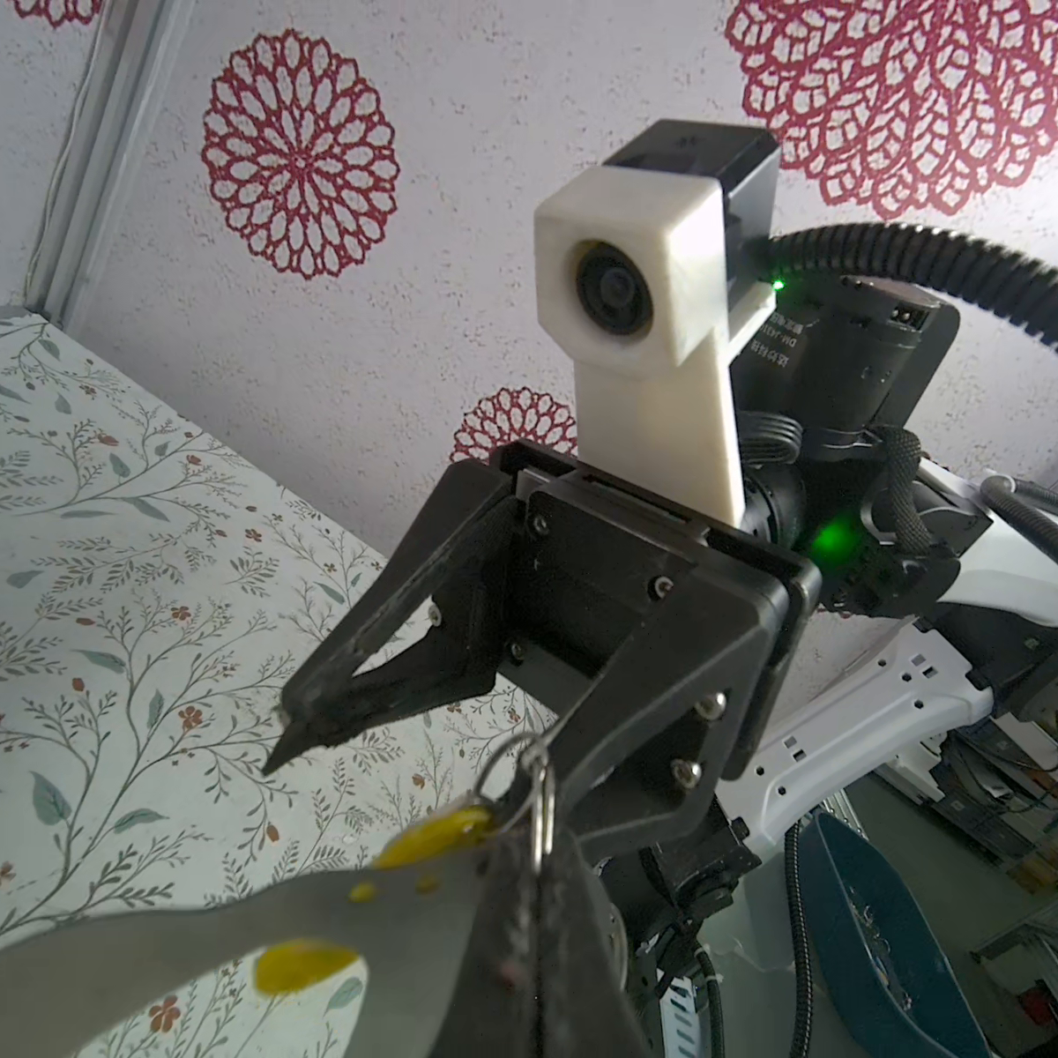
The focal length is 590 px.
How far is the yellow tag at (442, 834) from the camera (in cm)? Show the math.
Real span ≈ 2.2 cm
Endpoints: (379, 854), (491, 819)
Span in pixels = √((491 - 379)² + (854 - 819)²) = 117 px
Depth = focal length · real span / span in pixels = 590 · 2.2 / 117 = 11.1 cm
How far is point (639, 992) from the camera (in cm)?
46.3
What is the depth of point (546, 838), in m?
0.089
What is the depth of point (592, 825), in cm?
13.4
